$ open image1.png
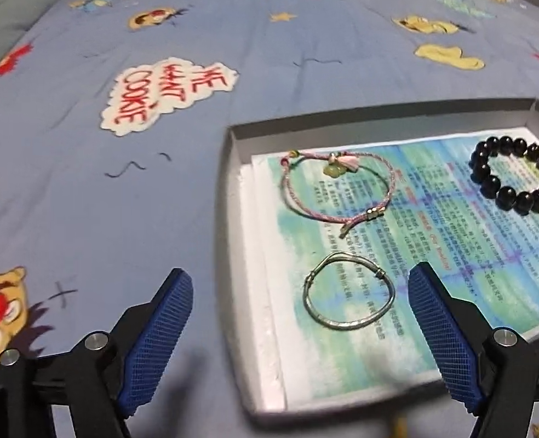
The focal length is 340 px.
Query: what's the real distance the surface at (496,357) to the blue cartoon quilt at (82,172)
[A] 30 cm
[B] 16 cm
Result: [A] 30 cm
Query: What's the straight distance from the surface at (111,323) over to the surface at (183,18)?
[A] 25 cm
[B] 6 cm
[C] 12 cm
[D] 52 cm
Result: [D] 52 cm
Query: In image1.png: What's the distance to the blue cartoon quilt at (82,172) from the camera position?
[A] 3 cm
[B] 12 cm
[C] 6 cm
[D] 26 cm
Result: [D] 26 cm
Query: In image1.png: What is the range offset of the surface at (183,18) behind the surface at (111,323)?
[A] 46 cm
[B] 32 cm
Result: [B] 32 cm
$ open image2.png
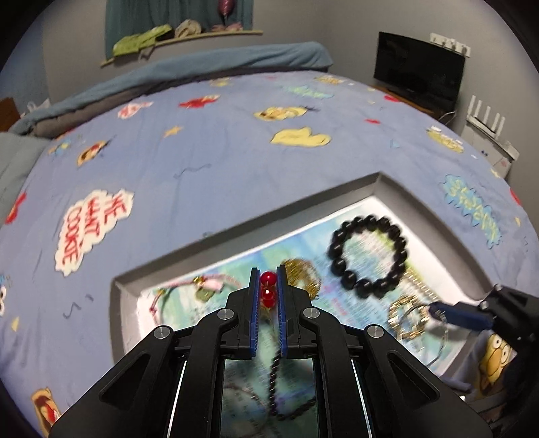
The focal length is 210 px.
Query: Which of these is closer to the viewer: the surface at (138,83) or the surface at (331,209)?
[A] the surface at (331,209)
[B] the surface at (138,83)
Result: [A] the surface at (331,209)
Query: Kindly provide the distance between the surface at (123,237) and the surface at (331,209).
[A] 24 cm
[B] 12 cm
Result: [A] 24 cm
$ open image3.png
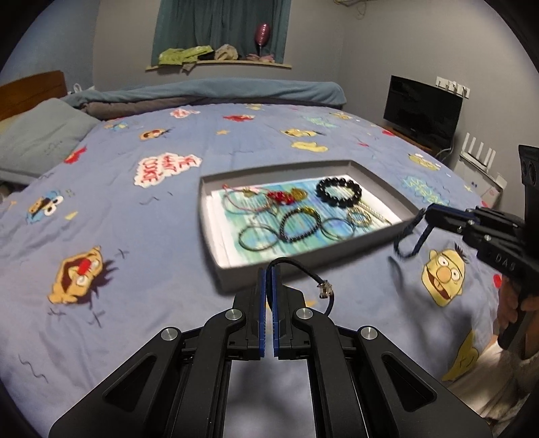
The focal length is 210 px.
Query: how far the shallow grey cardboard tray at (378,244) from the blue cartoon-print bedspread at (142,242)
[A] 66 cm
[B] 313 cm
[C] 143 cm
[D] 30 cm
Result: [D] 30 cm
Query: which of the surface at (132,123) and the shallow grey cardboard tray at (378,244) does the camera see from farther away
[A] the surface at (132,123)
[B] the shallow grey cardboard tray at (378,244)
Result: [A] the surface at (132,123)
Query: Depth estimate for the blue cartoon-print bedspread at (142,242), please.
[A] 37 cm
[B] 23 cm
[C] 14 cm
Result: [B] 23 cm
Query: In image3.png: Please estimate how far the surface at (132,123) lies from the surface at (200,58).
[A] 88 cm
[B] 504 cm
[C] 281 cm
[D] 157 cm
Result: [D] 157 cm
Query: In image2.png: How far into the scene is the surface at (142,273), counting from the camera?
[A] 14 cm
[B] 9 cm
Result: [A] 14 cm
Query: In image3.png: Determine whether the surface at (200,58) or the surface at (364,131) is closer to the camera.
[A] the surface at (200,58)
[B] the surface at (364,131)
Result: [B] the surface at (364,131)
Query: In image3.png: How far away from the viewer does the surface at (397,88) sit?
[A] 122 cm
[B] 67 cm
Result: [A] 122 cm
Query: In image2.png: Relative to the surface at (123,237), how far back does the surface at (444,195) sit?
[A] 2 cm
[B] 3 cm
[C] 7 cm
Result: [B] 3 cm
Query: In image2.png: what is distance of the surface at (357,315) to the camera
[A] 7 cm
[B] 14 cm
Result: [B] 14 cm
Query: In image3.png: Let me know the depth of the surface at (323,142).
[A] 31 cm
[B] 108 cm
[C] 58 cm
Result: [C] 58 cm
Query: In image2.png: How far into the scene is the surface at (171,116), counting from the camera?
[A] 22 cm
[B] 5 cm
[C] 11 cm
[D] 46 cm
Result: [D] 46 cm
